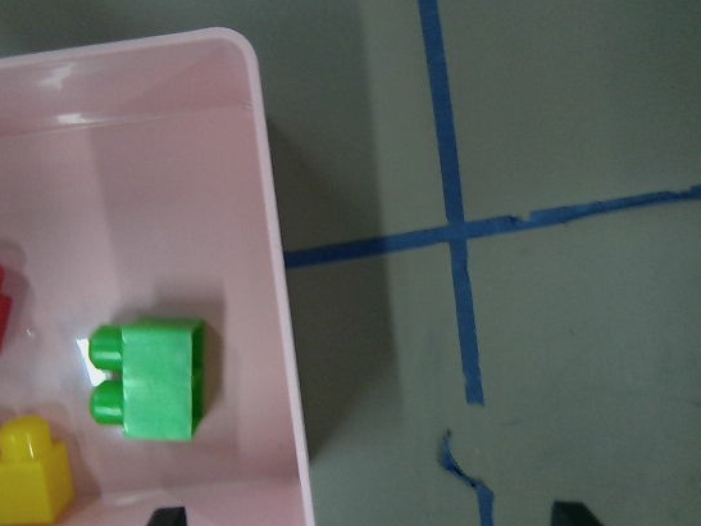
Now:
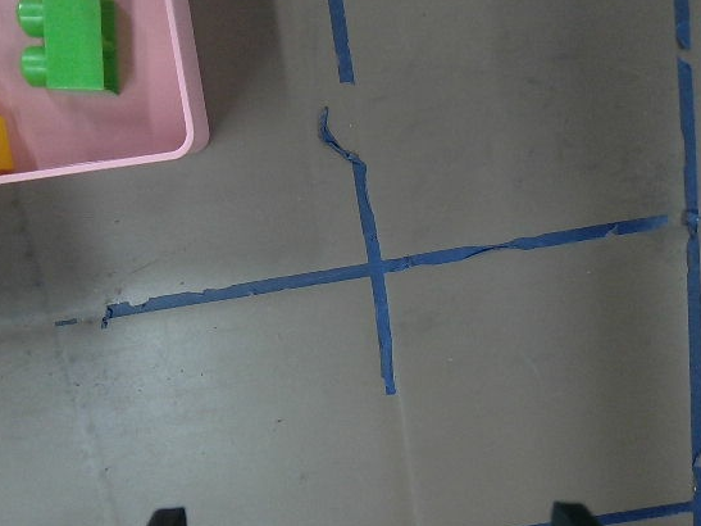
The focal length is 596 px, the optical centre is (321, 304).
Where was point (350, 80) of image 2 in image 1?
[479, 401]
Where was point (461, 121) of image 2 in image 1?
[611, 447]
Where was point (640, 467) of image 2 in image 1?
out of view
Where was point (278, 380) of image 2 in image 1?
out of view
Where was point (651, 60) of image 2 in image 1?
out of view
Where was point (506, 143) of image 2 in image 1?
[663, 470]
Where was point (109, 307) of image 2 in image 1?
out of view
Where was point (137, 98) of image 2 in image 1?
[224, 420]
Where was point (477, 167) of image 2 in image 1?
[627, 497]
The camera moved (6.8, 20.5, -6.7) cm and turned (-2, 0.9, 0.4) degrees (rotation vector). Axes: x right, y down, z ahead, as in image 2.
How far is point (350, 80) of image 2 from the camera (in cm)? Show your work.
Same point in image 1: (479, 401)
Lens distortion: small
Without the rotation = (479, 401) rotated by (2, -0.9, -0.4) degrees = (469, 378)
Disparity in y = 378 − 80 = 298 px
Pixels from centre = 378 − 304 = 74 px
Depth = (focal length × move down − pixels from centre × move ahead) / disparity = (596 × 20.5 − 74 × (-6.7)) / 298 = (12218 − (-495.8)) / 298 = 12713.8 / 298 = 42.7 cm
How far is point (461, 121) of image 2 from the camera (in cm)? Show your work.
Same point in image 1: (611, 447)
Lens distortion: small
Without the rotation = (611, 447) rotated by (2, -0.9, -0.4) degrees = (598, 422)
Disparity in y = 422 − 121 = 301 px
Pixels from centre = 422 − 304 = 118 px
Depth = (focal length × move down − pixels from centre × move ahead) / disparity = (596 × 20.5 − 118 × (-6.7)) / 301 = (12218 − (-790.6)) / 301 = 13008.6 / 301 = 43.2 cm
